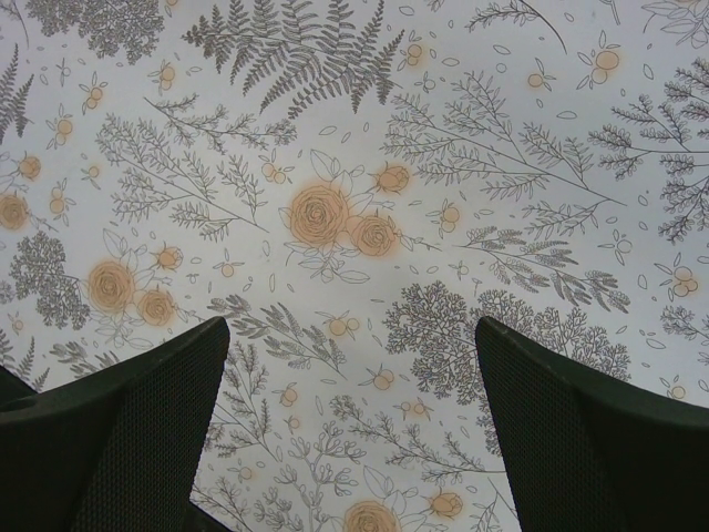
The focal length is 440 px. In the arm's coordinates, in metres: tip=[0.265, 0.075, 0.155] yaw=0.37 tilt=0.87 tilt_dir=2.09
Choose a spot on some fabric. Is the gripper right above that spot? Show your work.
Fabric: at (352, 177)
Spot straight below the gripper: (392, 297)
Gap right in the picture ≈ -0.026 m
Gap up in the picture ≈ 0.080 m
Picture right, in the arm's axes = (cos(yaw), sin(yaw)) = (cos(0.37), sin(0.37)) = (0.932, 0.362)
Picture up, in the arm's axes = (-sin(yaw), cos(yaw)) = (-0.362, 0.932)
Move = gap right × picture right + gap up × picture up = -0.026 × (0.932, 0.362) + 0.080 × (-0.362, 0.932) = (-0.053, 0.065) m
New position = tip + move = (0.265, 0.075) + (-0.053, 0.065) = (0.212, 0.140) m
Length of the move = √((-0.053)² + 0.065²) = 0.084 m
Lined up (within 0.02 m)? 0.084 ≥ 0.02, so no
